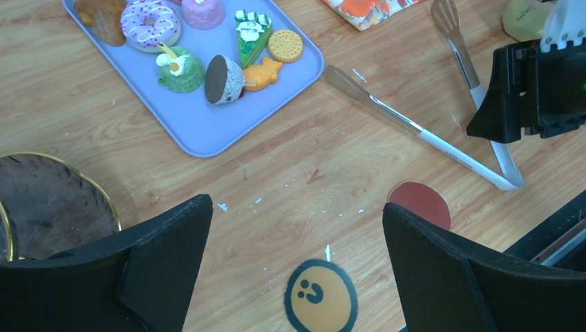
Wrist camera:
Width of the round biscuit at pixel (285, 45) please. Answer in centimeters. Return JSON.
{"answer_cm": 4.8}

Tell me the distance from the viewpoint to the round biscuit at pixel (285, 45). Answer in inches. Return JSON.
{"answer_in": 15.6}

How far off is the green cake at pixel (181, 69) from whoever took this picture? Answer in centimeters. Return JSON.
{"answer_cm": 35.0}

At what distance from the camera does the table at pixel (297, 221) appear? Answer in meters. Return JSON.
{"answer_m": 0.356}

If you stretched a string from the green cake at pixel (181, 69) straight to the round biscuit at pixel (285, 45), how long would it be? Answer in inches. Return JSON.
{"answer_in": 5.4}

